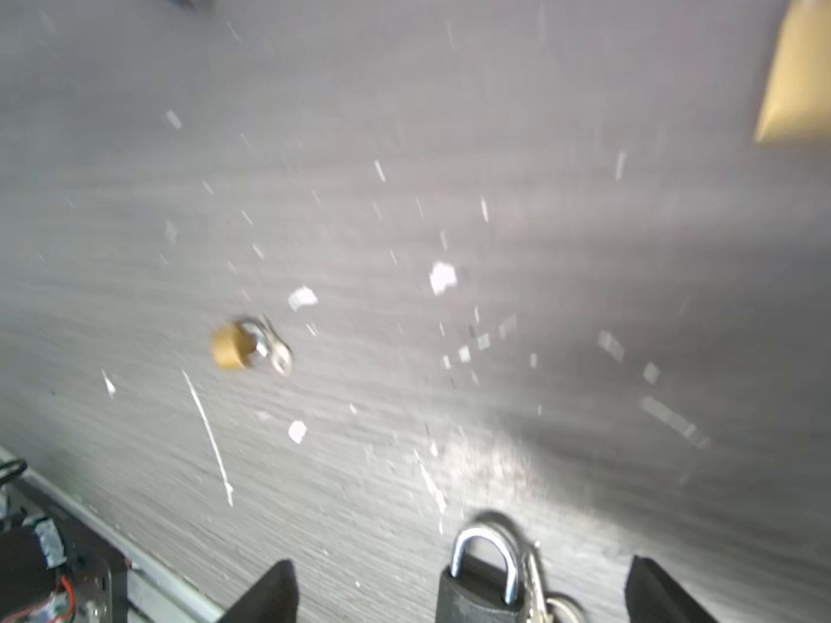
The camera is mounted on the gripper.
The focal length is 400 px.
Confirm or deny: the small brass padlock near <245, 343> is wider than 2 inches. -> No
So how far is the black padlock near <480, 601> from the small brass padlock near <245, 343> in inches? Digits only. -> 6.1
